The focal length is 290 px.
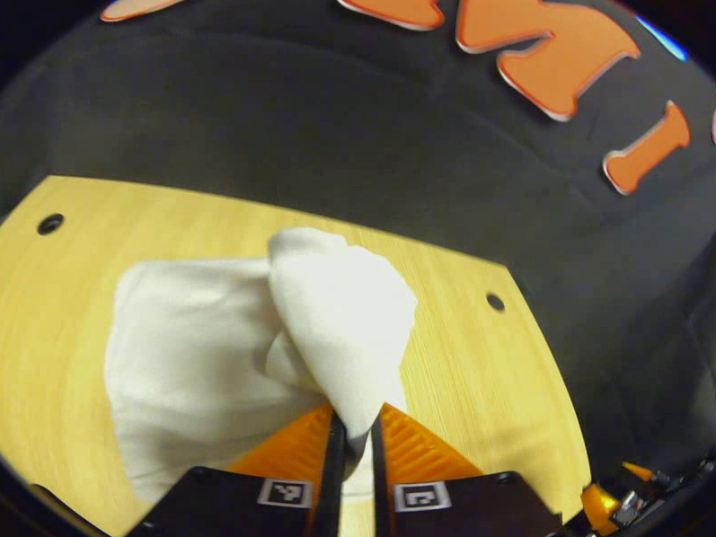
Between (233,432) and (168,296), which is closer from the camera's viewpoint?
(233,432)

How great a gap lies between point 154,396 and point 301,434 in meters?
0.129

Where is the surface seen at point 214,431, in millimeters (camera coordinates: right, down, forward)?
(-89, 112, 134)

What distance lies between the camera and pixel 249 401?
0.490 ft

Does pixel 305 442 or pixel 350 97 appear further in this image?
pixel 350 97

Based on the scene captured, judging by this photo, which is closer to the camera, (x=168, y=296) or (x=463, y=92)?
(x=168, y=296)

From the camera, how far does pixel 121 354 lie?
15.3 centimetres

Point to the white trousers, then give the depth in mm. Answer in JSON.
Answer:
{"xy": [219, 347], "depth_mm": 174}

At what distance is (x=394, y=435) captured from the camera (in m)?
0.092

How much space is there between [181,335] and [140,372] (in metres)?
0.048

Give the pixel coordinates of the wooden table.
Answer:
[31,313]

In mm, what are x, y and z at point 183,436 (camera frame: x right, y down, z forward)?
(-111, 118, 126)

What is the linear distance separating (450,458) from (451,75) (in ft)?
1.266

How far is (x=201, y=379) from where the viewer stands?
0.157m

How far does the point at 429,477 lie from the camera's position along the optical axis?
2.47 inches

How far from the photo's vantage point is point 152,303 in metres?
0.190

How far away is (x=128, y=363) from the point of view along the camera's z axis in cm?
15.1

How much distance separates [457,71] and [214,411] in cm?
43.1

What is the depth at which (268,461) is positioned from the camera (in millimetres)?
71
